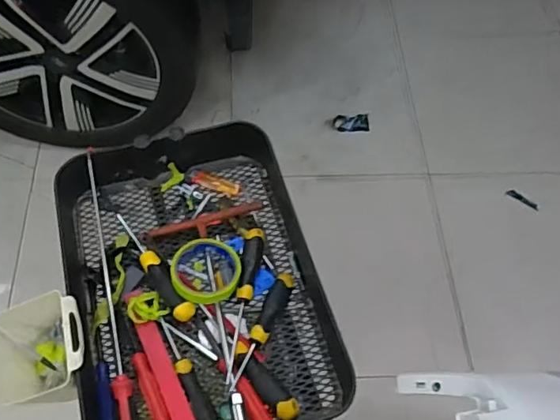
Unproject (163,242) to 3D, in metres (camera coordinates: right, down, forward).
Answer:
(-0.167, 0.047, 0.771)

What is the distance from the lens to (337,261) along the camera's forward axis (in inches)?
55.06

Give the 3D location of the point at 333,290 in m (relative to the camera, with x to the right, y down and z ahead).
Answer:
(0.134, 0.202, 1.379)

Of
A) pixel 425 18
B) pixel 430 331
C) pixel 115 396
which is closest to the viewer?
pixel 115 396

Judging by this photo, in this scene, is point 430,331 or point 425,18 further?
point 425,18

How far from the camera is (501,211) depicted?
1709 millimetres

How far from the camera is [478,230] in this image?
1.71m

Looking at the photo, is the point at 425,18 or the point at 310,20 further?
the point at 425,18

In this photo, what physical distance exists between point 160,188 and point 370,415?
2.413ft

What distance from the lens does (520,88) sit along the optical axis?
2127mm

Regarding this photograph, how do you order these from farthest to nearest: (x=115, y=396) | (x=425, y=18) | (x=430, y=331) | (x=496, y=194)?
(x=425, y=18)
(x=496, y=194)
(x=430, y=331)
(x=115, y=396)

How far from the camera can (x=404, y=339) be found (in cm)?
135.5

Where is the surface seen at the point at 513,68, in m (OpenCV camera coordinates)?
(0.893, -0.545, 2.146)

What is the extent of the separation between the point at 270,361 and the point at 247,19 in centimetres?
95.6

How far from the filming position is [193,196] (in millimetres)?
802

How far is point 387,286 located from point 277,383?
768mm

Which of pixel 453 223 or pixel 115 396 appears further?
pixel 453 223

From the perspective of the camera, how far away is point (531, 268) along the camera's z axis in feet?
5.56

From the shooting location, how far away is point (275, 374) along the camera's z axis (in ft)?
2.24

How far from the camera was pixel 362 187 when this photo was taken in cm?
143.8

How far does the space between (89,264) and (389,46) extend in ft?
5.00

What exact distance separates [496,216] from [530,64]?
762 millimetres

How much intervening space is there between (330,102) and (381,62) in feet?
0.92
